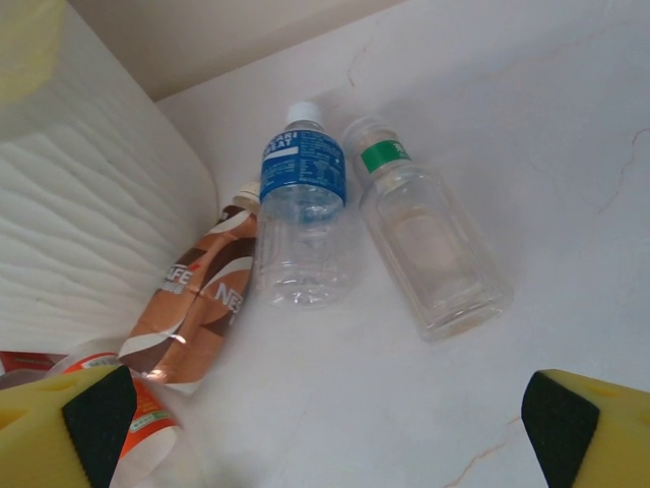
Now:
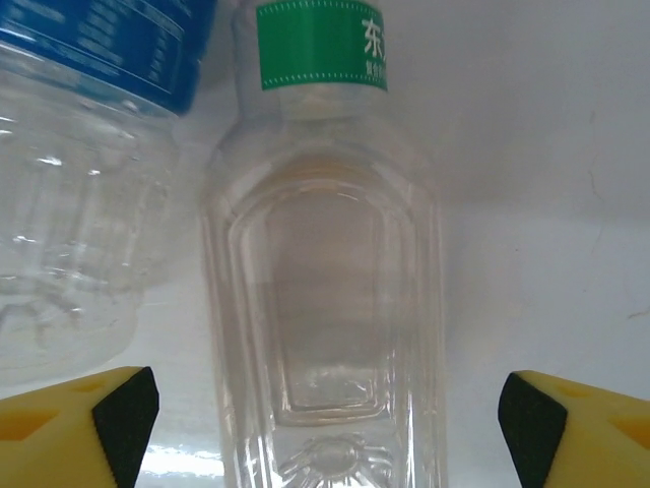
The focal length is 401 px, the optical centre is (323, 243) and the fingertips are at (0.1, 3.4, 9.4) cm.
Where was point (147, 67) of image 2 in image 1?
[333, 184]
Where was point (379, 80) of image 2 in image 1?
[406, 157]
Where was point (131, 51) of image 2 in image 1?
[328, 180]
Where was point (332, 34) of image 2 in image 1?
[385, 150]
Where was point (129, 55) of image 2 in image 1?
[328, 181]
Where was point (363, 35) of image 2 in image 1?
[395, 147]
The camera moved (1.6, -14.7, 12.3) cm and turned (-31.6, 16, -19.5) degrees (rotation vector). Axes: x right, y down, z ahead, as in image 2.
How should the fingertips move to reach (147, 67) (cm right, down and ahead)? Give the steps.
Match in image 1: (333, 184)
Lens distortion: small
Without the rotation = (333, 184) rotated by (31.6, -16, 19.5) degrees = (277, -109)
Shift in y = -109 − 67 = -176 px
Pixels from centre = -109 − 243 = -352 px
Depth = (focal length × move down − pixels from centre × move ahead) / shift = (401 × (-14.7) − (-352) × 12.3) / (-176) = (-5894.7 − (-4329.6)) / (-176) = -1565.1 / (-176) = 8.9 cm
Right of the camera = (x − centre x) × depth / focal length = (147 − 323) × 8.9 / 401 = -3.9 cm
Down from the camera = (y − centre y) × depth / focal length = (67 − 243) × 8.9 / 401 = -3.9 cm
From the fingertips = (right, down, depth) − fingertips = (-3.9, -3.9, 8.9) − (0.1, 3.4, 9.4) = (-4.0, -7.3, -0.5) cm
Is that point where the fingertips would close? no
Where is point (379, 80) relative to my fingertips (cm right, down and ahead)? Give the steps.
Match in image 1: (406, 157)
Lens distortion: small
Without the rotation = (406, 157) rotated by (31.6, -16, 19.5) degrees = (376, -99)
Shift in y = -99 − 80 = -179 px
Pixels from centre = -99 − 243 = -342 px
Depth = (focal length × move down − pixels from centre × move ahead) / shift = (401 × (-14.7) − (-342) × 12.3) / (-179) = (-5894.7 − (-4206.6)) / (-179) = -1688.1 / (-179) = 9.4 cm
Right of the camera = (x − centre x) × depth / focal length = (379 − 323) × 9.4 / 401 = 1.3 cm
Down from the camera = (y − centre y) × depth / focal length = (80 − 243) × 9.4 / 401 = -3.8 cm
From the fingertips = (right, down, depth) − fingertips = (1.3, -3.8, 9.4) − (0.1, 3.4, 9.4) = (1.2, -7.2, 0.0) cm
Is that point where the fingertips would close? no
